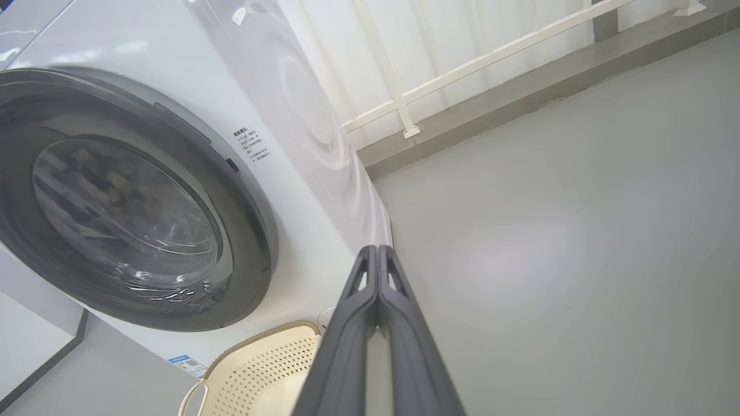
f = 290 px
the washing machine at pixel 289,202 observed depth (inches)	17
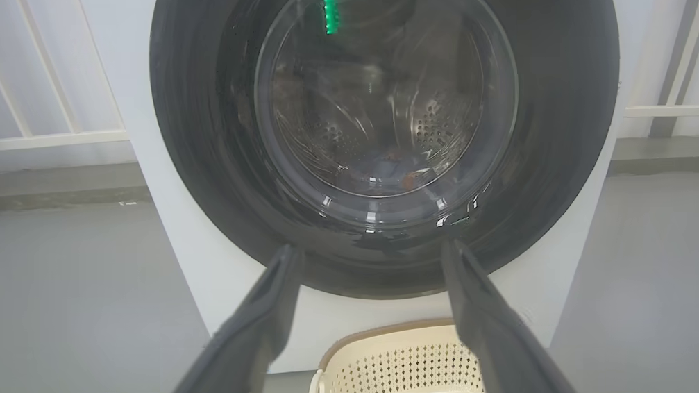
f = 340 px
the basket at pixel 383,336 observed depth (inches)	20
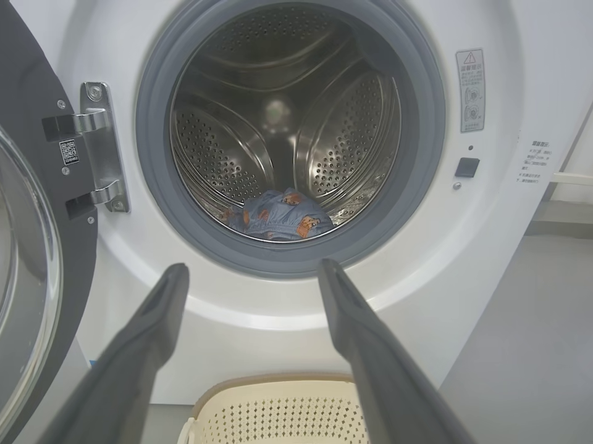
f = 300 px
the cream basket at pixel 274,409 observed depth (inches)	18
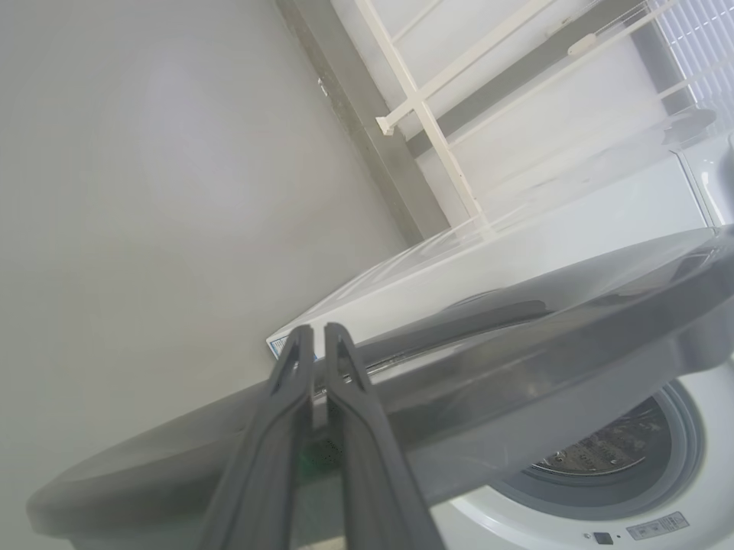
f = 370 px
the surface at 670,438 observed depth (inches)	20
